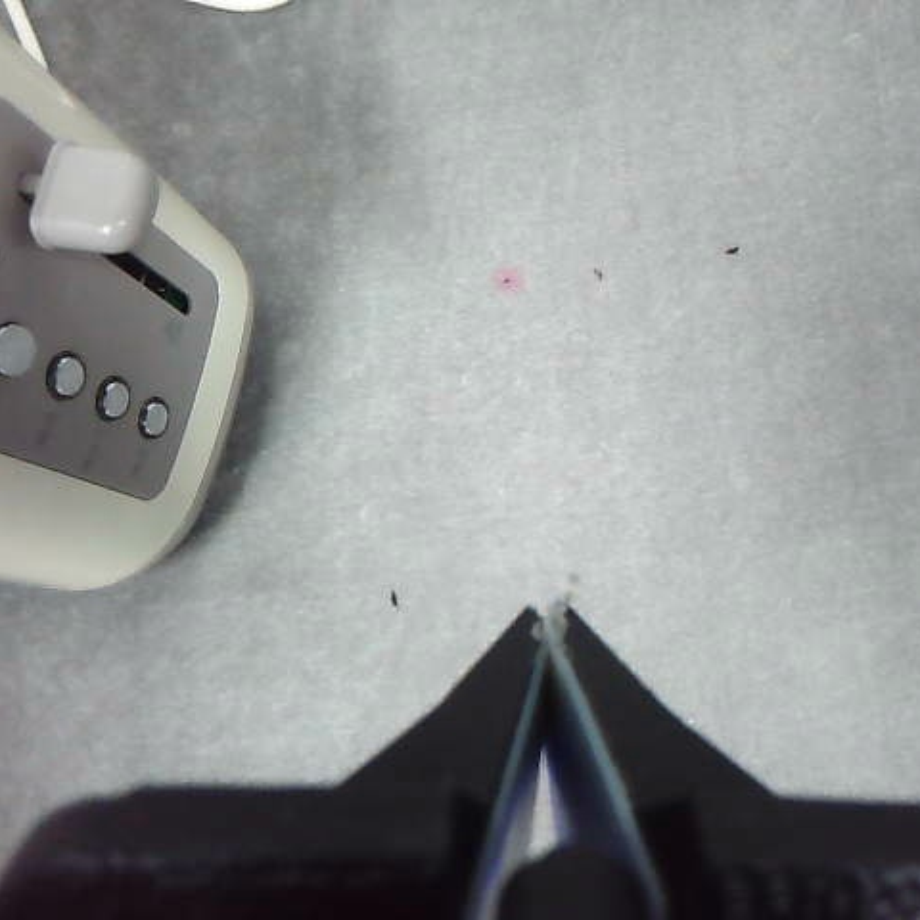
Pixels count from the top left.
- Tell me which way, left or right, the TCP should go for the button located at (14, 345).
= left
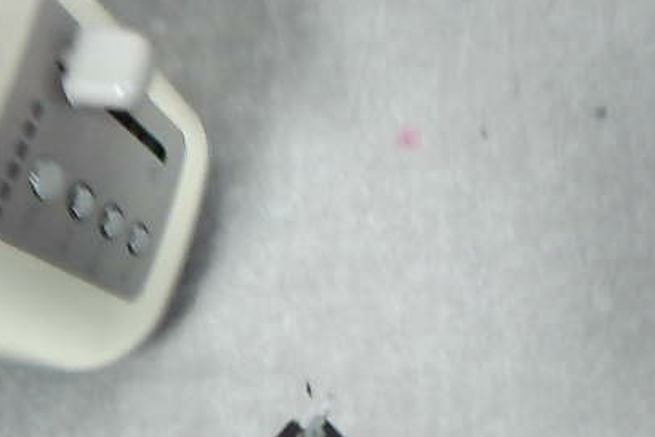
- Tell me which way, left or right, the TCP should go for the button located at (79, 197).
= left
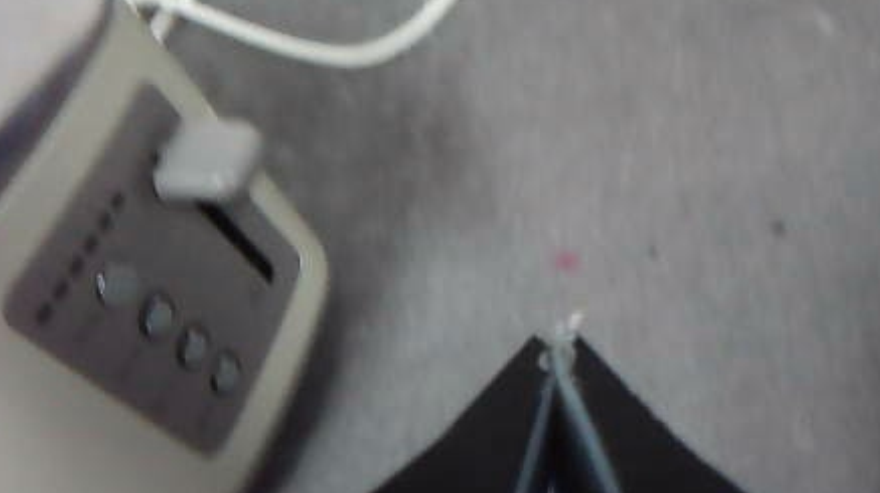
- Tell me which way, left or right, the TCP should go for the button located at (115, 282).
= left
